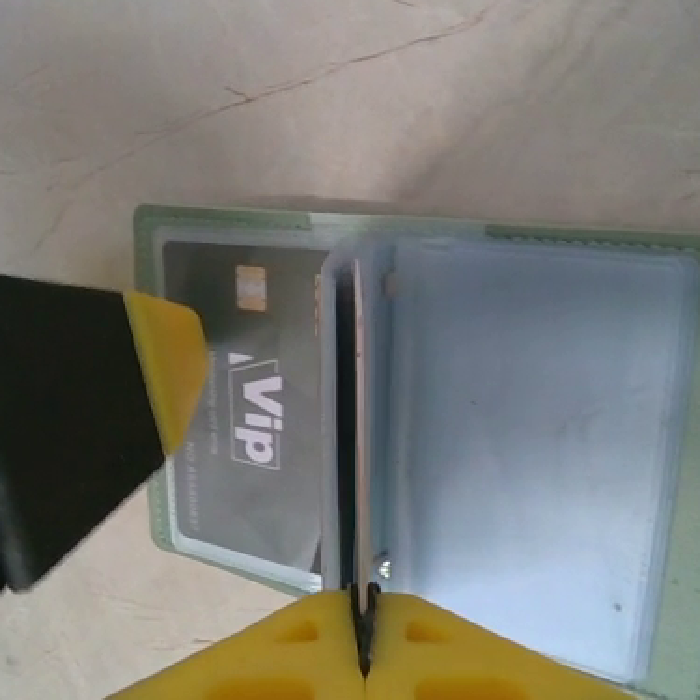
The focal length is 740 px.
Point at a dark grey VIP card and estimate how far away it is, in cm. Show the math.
Location: (247, 463)
Edge pixels: (239, 552), (244, 246)
Size in pixels = √((244 − 239)² + (552 − 246)²) = 306 px
True size ≈ 8.6 cm
Distance = focal length × true size ÷ size in pixels = 740 × 8.6 ÷ 306 = 20.8 cm
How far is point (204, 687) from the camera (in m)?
0.068
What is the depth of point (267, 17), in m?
0.174
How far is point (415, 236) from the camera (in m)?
0.168
